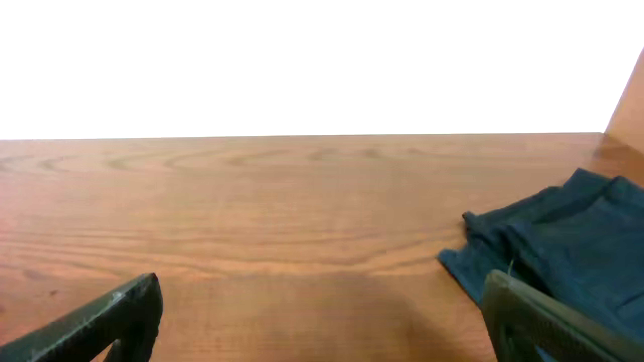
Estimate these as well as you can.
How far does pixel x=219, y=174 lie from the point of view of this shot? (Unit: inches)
roughly 19.6 in
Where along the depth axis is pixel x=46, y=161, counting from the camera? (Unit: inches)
roughly 21.1 in
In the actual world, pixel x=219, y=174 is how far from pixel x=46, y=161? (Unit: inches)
roughly 12.0 in
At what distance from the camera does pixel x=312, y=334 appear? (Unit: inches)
roughly 10.6 in
